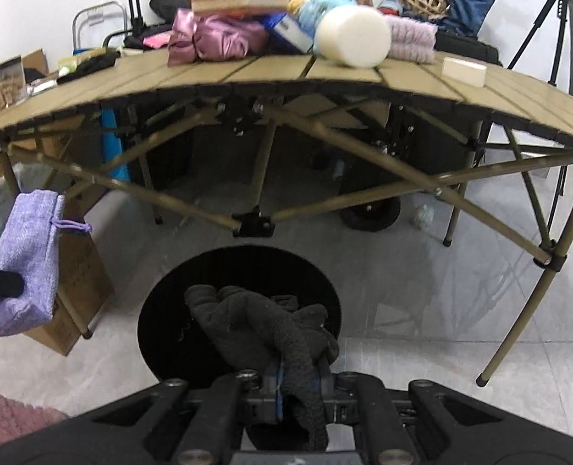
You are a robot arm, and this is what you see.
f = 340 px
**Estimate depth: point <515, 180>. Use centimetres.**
122.2 cm

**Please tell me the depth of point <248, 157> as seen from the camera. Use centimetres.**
131.2 cm

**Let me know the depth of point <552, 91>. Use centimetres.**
42.3 cm

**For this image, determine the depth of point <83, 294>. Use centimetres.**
64.9 cm

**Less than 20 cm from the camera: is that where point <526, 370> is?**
no

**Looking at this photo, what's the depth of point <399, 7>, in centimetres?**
74.3 cm

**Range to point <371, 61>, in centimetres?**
27.1 cm

